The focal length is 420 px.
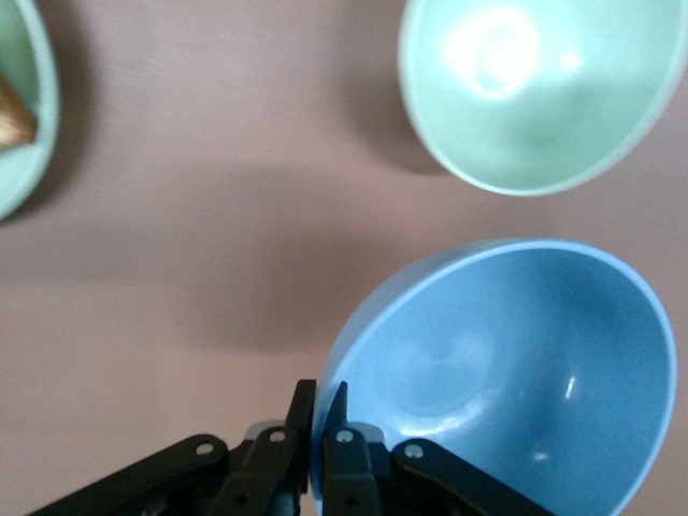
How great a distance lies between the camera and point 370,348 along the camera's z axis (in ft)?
0.595

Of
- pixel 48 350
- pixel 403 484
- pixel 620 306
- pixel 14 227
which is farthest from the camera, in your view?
pixel 48 350

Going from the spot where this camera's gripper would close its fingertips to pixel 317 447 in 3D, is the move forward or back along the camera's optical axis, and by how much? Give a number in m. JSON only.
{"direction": "back", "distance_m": 0.036}

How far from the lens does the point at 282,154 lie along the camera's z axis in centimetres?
25.5

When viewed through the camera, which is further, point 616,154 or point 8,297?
point 8,297

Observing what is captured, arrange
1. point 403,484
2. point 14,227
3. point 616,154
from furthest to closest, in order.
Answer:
point 14,227
point 616,154
point 403,484

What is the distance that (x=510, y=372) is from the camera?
0.657 feet

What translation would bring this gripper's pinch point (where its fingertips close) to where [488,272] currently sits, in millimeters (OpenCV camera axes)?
(69, -58, 9)

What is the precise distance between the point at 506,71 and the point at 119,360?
0.324 meters

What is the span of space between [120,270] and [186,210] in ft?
0.209

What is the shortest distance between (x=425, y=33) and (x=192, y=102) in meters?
0.134

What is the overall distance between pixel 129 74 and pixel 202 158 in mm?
58

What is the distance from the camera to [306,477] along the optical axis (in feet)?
0.430

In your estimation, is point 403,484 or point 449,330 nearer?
point 403,484

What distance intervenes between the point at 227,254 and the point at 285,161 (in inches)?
2.88

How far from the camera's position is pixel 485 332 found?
0.636 ft

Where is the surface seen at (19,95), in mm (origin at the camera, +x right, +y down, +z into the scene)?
(-172, -88, 217)

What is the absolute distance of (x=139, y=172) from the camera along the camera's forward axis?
253 mm

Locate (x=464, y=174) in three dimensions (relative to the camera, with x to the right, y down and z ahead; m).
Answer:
(0.060, -0.045, 0.211)

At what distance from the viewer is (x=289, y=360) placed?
31.4 centimetres

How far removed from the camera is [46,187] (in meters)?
0.252

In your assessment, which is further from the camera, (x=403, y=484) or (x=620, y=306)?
(x=620, y=306)

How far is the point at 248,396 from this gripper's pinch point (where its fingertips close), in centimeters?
17.8

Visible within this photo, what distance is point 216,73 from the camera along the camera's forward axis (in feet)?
0.769

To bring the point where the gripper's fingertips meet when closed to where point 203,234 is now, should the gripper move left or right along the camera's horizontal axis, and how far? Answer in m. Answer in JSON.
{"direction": "left", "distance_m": 0.083}

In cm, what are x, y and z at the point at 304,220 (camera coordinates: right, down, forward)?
(-2.8, -2.7, 27.2)

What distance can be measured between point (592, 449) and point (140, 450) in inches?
12.94
